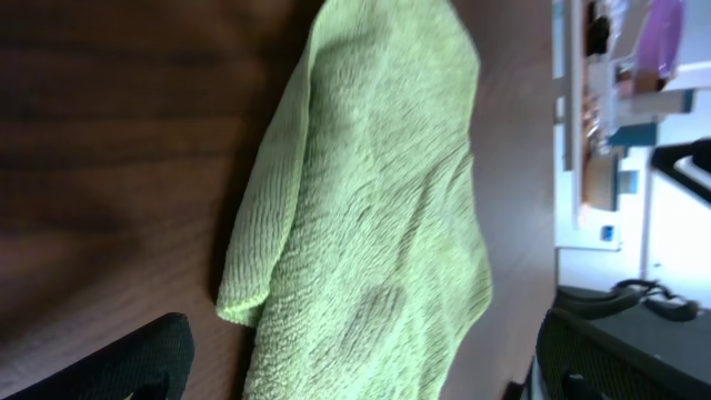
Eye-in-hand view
### Do you have the cloth in sight? Reply YES or NO.
YES.

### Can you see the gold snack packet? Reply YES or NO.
NO.

